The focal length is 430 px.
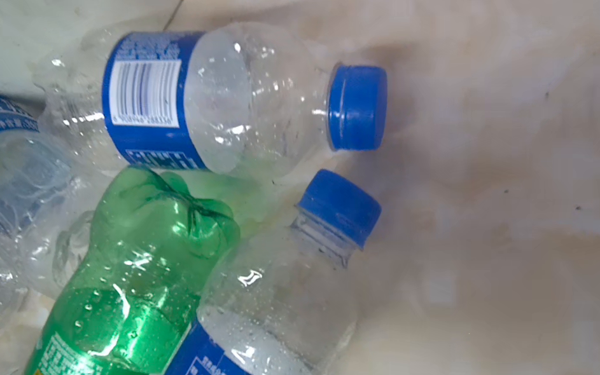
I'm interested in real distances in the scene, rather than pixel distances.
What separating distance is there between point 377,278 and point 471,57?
94mm

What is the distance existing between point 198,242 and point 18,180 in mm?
94

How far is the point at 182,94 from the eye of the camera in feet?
0.55

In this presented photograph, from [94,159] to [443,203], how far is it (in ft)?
0.51

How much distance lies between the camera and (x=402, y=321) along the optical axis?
17.6 centimetres

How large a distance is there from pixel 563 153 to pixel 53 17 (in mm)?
224

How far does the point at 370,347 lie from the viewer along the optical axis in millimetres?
178

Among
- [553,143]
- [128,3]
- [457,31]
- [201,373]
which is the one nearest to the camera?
[201,373]

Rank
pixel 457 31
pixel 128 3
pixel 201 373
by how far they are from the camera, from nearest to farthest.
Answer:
pixel 201 373, pixel 457 31, pixel 128 3

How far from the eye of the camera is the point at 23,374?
17.3cm

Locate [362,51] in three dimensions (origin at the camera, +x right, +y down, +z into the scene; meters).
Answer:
(0.028, -0.056, 0.203)

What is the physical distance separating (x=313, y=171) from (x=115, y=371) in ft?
0.38

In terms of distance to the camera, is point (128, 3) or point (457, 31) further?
point (128, 3)

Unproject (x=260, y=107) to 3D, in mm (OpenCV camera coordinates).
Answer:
(-16, -28, 171)

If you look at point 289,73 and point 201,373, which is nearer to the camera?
point 201,373

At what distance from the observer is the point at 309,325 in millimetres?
148

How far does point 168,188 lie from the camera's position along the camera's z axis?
0.595ft

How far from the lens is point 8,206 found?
0.622 feet

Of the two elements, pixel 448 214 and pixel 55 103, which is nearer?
pixel 448 214

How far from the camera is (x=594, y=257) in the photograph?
0.15 m

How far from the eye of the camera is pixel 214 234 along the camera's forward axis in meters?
0.18

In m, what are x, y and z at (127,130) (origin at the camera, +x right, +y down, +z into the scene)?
(-0.071, -0.021, 0.178)

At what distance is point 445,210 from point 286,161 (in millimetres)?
69
